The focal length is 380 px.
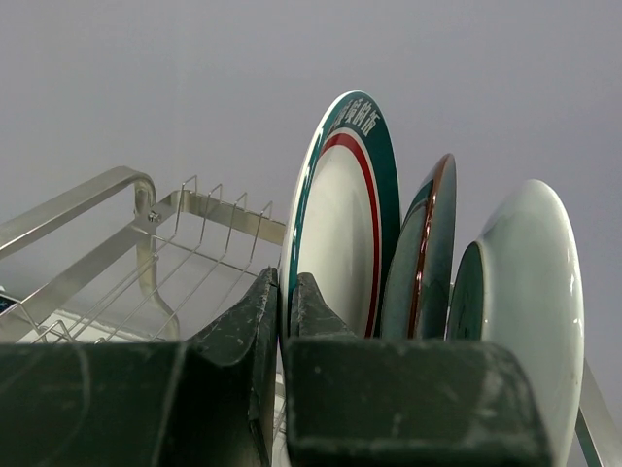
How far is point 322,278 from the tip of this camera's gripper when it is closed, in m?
0.03

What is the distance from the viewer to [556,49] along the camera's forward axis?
1.171 feet

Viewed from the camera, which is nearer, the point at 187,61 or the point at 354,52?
the point at 354,52

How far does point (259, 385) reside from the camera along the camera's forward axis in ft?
0.25

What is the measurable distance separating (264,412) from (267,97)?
1.336 ft

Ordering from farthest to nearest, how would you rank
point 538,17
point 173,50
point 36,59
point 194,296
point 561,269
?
point 194,296 > point 36,59 > point 173,50 > point 538,17 > point 561,269

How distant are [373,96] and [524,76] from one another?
0.15m

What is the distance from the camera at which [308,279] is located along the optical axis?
0.13 metres

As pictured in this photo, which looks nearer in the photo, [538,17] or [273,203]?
[538,17]

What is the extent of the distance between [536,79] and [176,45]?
38.5 centimetres

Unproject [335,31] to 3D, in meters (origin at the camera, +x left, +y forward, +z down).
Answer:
(-0.033, 0.391, -0.212)

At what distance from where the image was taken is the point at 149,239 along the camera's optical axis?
0.40 m

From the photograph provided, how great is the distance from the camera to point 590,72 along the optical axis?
359 mm

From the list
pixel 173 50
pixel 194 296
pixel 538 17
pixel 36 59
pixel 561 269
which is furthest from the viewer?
pixel 194 296

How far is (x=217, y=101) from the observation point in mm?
455

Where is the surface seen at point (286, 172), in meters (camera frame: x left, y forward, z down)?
(0.022, 0.479, -0.081)

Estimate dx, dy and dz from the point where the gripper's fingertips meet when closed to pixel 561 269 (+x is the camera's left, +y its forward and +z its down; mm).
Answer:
(-119, 17, -3)

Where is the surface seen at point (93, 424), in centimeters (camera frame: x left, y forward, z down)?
(1.7, 3.0, 1.5)

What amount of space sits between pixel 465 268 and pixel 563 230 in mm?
94

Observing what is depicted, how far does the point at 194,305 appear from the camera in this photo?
0.63 metres

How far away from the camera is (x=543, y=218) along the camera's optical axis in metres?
0.19

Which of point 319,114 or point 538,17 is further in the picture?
point 319,114

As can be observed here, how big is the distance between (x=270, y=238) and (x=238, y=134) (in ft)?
0.48

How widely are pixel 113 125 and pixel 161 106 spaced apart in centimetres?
8.0

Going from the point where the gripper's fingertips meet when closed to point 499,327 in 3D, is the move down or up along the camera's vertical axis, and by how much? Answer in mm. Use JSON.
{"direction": "down", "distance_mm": 29}

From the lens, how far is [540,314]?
6.61 inches

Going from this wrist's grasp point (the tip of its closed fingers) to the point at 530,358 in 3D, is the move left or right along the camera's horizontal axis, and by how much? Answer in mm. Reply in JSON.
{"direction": "right", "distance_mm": 106}
